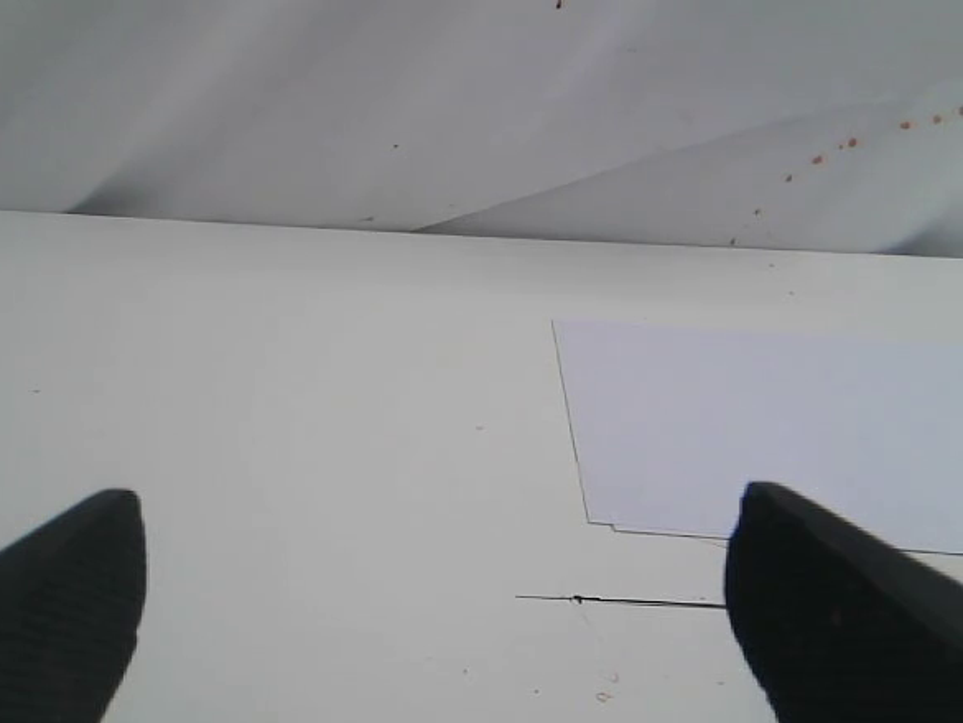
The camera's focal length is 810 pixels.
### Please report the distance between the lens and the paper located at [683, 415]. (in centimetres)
About 48.9 cm

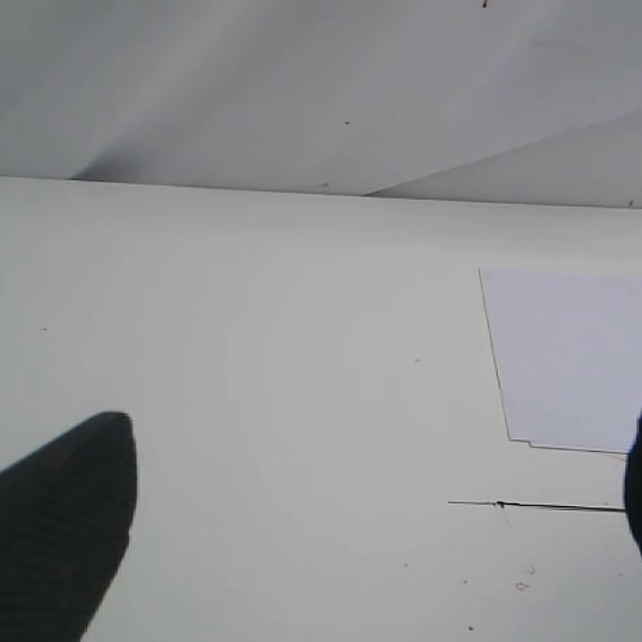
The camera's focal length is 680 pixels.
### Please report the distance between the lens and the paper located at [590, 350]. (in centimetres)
About 49.0 cm

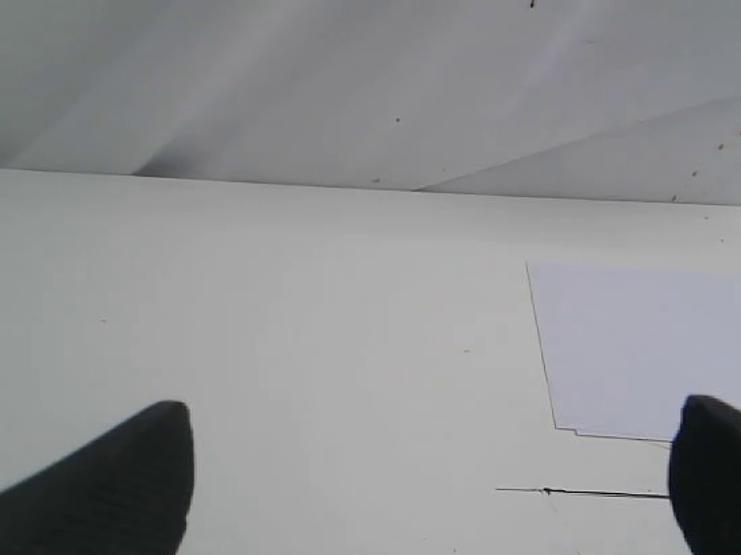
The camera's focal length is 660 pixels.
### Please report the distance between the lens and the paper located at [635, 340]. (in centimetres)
About 49.0 cm

